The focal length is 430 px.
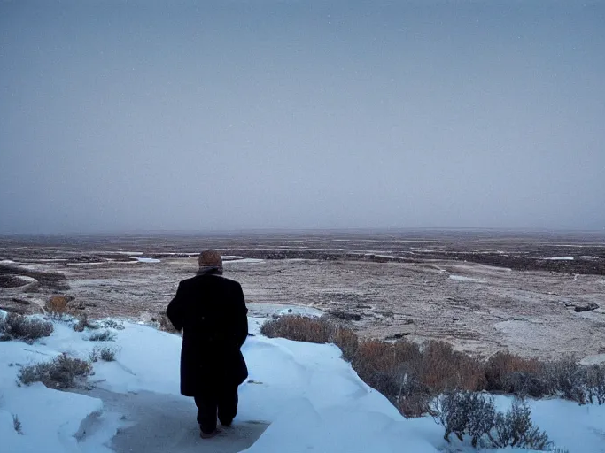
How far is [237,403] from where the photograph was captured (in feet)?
14.9

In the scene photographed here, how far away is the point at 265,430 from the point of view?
4.04 meters

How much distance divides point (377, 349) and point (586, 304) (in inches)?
506

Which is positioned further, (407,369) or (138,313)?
(138,313)

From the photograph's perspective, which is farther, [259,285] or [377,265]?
[377,265]

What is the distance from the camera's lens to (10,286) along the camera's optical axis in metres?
21.2

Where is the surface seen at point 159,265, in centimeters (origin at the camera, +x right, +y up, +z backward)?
(-1026, -290, -3257)

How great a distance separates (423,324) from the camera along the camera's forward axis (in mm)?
13088

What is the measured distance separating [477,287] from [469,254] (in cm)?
2344

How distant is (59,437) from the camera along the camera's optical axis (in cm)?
373

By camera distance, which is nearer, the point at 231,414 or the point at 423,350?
the point at 231,414

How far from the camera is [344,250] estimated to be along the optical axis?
48329 millimetres

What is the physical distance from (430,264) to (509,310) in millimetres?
17037

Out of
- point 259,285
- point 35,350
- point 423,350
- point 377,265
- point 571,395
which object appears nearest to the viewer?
point 571,395

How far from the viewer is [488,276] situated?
24.8 metres

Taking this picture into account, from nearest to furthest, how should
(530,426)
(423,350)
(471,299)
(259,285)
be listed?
(530,426), (423,350), (471,299), (259,285)

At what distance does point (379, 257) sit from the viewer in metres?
38.2

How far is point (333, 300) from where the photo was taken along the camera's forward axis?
1754cm

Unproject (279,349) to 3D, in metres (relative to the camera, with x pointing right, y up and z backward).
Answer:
(-0.34, -1.95, -6.86)

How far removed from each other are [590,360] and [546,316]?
5331mm

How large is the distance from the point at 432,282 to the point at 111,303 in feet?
49.9

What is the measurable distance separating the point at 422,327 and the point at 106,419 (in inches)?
392

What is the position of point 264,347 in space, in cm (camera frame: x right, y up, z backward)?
(-59, -195, -705)
